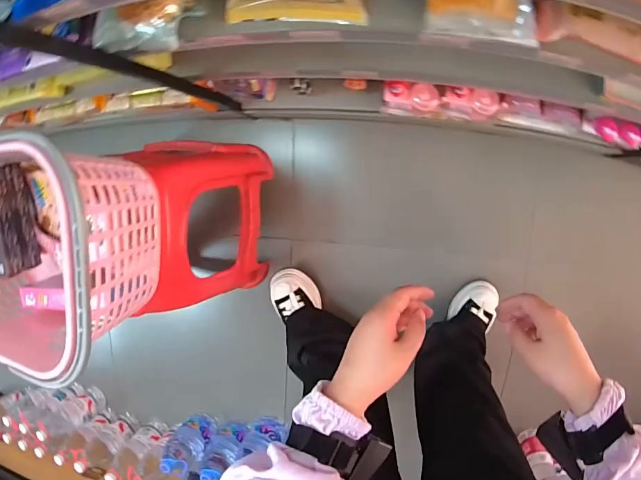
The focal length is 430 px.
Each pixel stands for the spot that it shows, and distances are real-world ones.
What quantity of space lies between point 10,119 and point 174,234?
27.59 inches

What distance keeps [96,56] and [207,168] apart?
14.07 inches

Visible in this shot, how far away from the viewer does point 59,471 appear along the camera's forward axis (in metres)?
0.967

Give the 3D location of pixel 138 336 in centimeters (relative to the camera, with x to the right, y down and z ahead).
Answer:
(-59.0, 31.2, 127.6)

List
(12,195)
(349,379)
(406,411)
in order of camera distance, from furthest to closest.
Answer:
(406,411) → (12,195) → (349,379)

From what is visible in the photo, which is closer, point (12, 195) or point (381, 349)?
point (381, 349)

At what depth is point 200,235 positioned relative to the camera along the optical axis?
1180 millimetres

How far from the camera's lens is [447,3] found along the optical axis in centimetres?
39.5

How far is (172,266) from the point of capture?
70.9 cm

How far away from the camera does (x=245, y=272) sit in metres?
0.990

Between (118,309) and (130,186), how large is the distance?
0.555ft

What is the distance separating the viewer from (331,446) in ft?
1.061

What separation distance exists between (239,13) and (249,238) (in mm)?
578

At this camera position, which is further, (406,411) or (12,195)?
(406,411)

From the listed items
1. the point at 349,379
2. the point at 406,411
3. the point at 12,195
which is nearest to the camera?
the point at 349,379

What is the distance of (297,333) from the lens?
0.965 meters

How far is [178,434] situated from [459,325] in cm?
85.2

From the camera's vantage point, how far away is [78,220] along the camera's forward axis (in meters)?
0.379

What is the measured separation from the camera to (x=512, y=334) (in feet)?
1.242

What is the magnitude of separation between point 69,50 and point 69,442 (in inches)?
45.50

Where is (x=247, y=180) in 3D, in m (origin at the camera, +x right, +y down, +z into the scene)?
(-0.162, -0.134, 0.941)

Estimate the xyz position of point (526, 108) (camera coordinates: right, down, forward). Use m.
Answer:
(0.419, -0.267, 0.761)

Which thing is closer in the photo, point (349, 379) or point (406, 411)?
point (349, 379)
